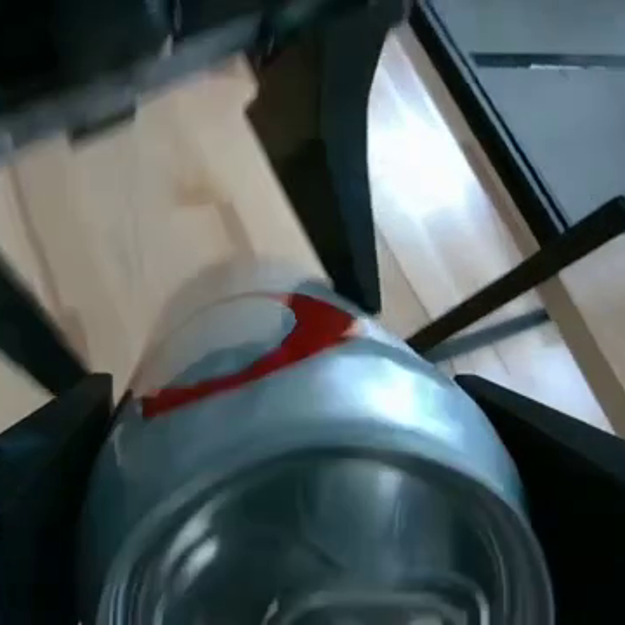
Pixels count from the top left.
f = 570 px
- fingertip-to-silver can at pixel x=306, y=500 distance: 4.3 cm
